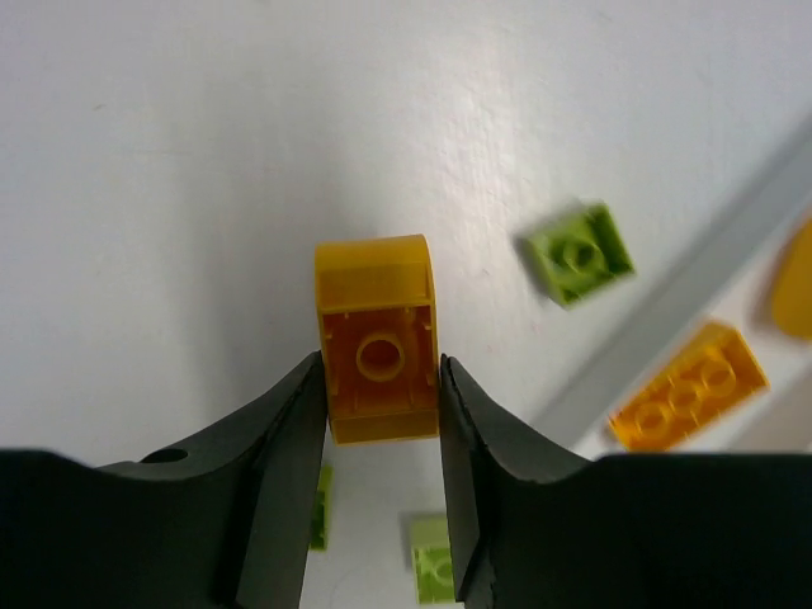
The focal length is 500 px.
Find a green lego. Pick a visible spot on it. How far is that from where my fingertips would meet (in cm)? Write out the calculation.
Where the fingertips would meet: pixel (385, 367), depth ≈ 14.9 cm
Green lego: pixel (579, 254), depth ≈ 19.8 cm
Forward = object depth - fingertip depth = 19.8 - 14.9 = 4.9 cm
Right of the fingertips ≈ 7.5 cm
Down from the fingertips ≈ -4.0 cm
Straight-line distance = sqrt(forward^2 + right^2 + down^2) = sqrt(4.9^2 + 7.5^2 + (-4.0)^2) = 9.8 cm
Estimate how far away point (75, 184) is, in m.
0.21
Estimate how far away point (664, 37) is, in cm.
19.7
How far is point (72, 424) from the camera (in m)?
0.23
